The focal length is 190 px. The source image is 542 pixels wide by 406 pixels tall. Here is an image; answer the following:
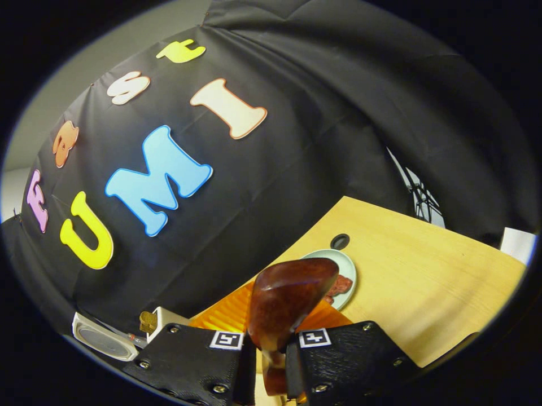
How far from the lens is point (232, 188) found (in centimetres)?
60.0

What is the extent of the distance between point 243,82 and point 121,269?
99.4 centimetres

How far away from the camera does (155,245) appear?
55.8cm

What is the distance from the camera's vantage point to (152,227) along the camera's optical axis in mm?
550

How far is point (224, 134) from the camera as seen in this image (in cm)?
57.2

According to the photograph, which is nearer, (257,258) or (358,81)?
(358,81)

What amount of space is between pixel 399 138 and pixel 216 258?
2.585ft

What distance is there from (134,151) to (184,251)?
18.19 inches

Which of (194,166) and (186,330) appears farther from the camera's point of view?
(194,166)

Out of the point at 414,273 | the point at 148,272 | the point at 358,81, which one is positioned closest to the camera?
the point at 414,273

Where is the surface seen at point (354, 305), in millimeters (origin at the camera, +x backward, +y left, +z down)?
(-263, -157, 217)

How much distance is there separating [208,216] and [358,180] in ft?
1.87

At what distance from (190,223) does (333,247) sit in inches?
18.39

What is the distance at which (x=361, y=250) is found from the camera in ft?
1.19

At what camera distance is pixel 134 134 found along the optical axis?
0.49 meters

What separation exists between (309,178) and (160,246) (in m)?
0.61

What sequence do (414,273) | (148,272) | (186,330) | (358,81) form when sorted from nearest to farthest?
(186,330), (414,273), (358,81), (148,272)

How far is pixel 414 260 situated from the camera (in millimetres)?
247

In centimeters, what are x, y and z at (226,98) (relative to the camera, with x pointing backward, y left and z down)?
(-55.4, 16.1, -43.6)

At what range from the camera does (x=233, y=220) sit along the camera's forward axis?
2.011ft

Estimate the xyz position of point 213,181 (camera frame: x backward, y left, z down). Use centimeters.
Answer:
(-58.5, 19.2, -8.3)

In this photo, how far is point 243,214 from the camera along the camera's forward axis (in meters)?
0.62
